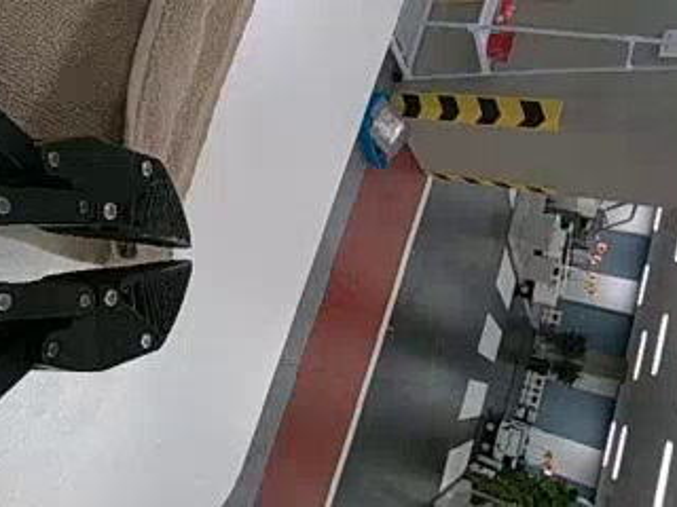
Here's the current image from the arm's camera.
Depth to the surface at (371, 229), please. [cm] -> 253.6 cm
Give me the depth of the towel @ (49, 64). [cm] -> 19.8 cm
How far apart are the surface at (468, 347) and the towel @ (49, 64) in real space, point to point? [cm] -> 576.0 cm
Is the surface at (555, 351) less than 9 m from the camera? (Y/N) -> N
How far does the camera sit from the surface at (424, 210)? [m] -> 3.208 m
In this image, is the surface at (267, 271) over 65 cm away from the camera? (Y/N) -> N
